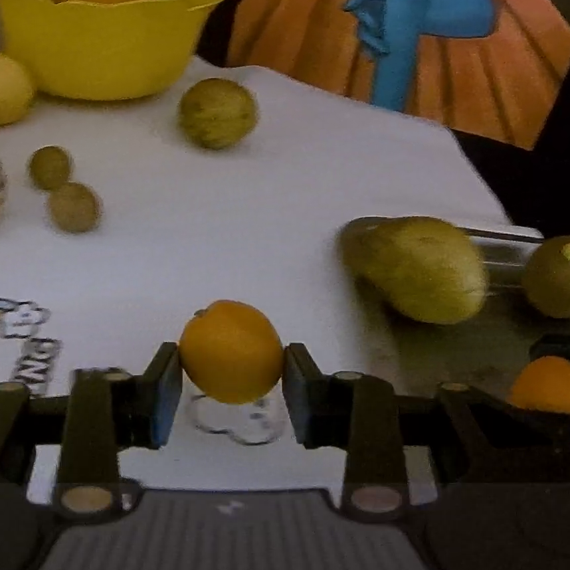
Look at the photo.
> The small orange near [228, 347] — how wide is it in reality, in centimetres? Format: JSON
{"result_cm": 3.1}
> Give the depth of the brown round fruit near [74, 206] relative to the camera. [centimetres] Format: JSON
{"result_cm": 25.3}
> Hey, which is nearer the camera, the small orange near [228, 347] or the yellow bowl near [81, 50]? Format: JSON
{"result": "small orange"}
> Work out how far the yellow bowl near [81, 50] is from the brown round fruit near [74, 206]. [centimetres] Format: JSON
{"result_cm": 15.3}
